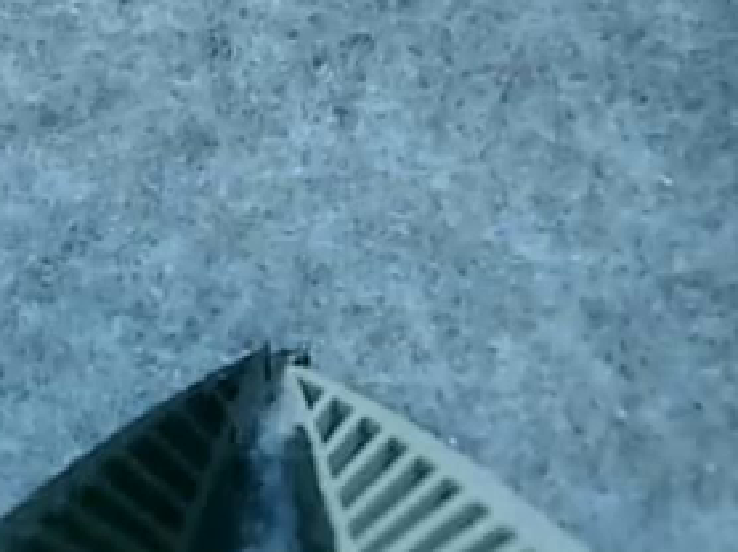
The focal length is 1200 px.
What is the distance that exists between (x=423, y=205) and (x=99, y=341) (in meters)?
0.039

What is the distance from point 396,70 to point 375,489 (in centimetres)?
4.8

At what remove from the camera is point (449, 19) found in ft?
0.429

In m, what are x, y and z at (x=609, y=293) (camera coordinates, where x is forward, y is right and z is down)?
(0.129, 0.026, 0.002)

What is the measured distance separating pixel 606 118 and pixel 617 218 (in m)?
0.011

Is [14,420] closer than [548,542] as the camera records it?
No

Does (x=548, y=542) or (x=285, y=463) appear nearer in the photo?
(x=548, y=542)

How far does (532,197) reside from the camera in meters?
0.130

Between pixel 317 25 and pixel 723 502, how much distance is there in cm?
6.7

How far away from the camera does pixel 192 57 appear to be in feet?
0.433

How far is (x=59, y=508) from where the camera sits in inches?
4.04

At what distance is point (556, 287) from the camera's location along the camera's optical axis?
0.130m

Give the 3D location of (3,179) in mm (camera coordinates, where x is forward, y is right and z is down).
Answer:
(133, -41, -11)

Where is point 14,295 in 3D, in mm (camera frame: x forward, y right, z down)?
(133, -40, 2)

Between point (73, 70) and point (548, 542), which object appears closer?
point (548, 542)

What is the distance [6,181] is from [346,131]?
0.039m

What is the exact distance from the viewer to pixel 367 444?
4.46 inches

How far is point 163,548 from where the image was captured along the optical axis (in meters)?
0.102

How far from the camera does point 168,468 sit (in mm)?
111

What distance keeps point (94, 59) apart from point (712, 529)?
8.4cm

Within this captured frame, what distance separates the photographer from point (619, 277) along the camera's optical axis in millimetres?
129
